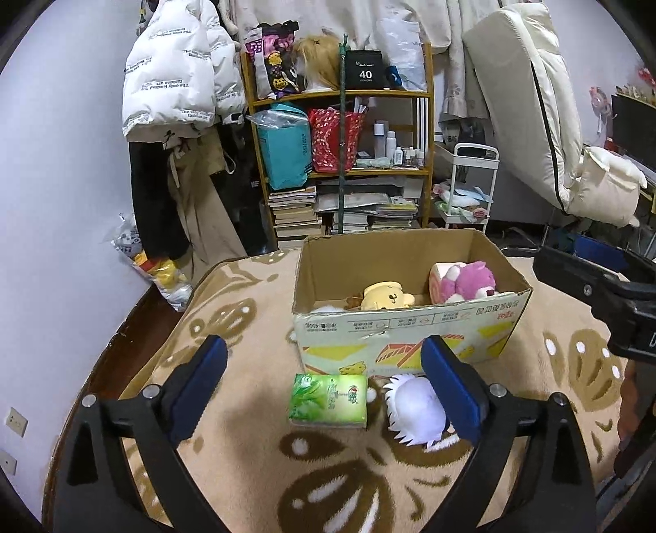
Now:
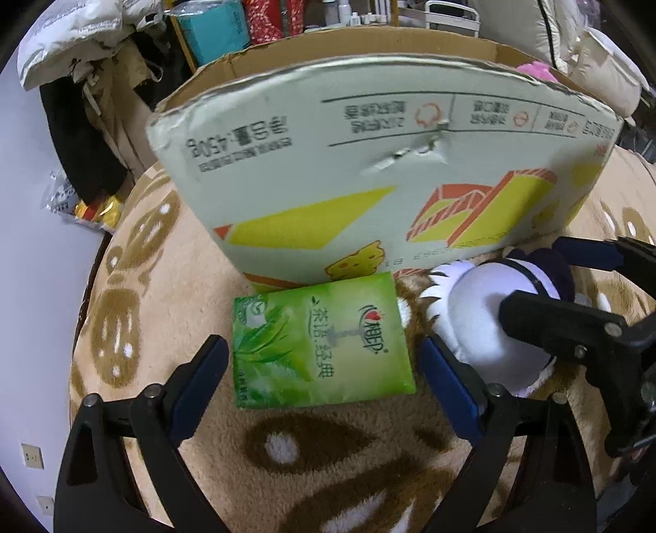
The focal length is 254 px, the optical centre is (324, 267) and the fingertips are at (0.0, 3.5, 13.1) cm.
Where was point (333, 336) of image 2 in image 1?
[337, 394]
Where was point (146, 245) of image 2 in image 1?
[230, 329]
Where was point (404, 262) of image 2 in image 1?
[375, 371]
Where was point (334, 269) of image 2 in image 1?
[343, 370]
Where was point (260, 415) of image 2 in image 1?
[294, 428]
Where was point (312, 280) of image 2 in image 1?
[333, 372]
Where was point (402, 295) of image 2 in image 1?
[373, 387]
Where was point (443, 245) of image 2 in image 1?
[395, 367]
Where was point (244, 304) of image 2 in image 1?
[301, 376]
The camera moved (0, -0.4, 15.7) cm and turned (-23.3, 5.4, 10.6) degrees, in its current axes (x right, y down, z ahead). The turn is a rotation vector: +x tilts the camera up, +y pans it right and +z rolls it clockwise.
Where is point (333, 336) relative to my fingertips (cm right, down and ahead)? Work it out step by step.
In image 1: (337, 394)
Lens distortion: too large to triangulate
Depth ~ 9.6 cm
Right of the camera = (x - centre x) * depth / focal length = (333 - 324) * 9.6 / 254 = 0.3 cm
Down from the camera = (y - centre y) * depth / focal length = (336 - 267) * 9.6 / 254 = 2.6 cm
From the fingertips = (right, down, depth) - fingertips = (0.3, 2.6, 9.6) - (0.0, 3.5, 13.1) = (0.3, -0.9, -3.5) cm
Between the fingers? maybe
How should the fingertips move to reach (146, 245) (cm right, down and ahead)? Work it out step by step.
In image 1: (230, 329)
Lens distortion: too large to triangulate
Depth ~ 19.9 cm
Right of the camera ~ -17.0 cm
Down from the camera ~ -2.1 cm
From the fingertips = (right, down, depth) - fingertips = (-17.0, -2.1, 19.9) - (0.0, 3.5, 13.1) = (-17.0, -5.6, 6.8) cm
Between the fingers? no
